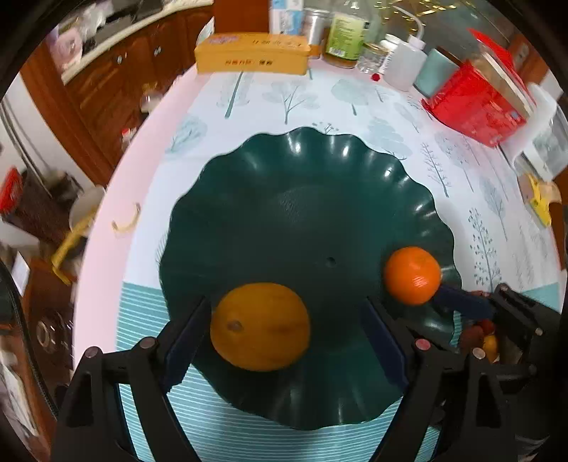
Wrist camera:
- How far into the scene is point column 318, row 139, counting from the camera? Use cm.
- around 18.3 cm
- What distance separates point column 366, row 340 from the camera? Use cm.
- around 14.3 cm
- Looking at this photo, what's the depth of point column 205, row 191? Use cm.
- around 15.3 cm
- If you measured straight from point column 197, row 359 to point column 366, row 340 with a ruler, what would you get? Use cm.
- around 11.8 cm
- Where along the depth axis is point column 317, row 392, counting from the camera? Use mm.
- around 119 mm
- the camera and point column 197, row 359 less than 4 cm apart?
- no
